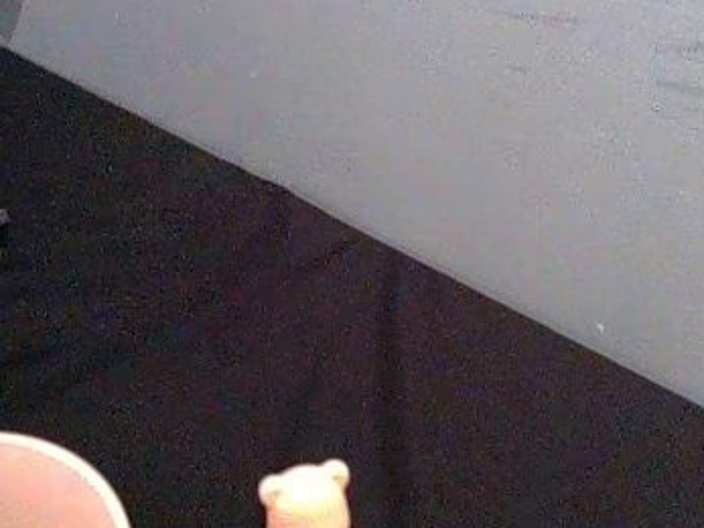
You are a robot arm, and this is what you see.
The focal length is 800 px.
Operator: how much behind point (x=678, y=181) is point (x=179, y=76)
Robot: 226 mm
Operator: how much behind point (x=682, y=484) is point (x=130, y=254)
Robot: 133 mm
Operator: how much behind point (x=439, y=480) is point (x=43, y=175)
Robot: 216 mm
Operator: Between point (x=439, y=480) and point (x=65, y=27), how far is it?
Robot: 531 mm
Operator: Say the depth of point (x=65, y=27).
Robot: 698 mm
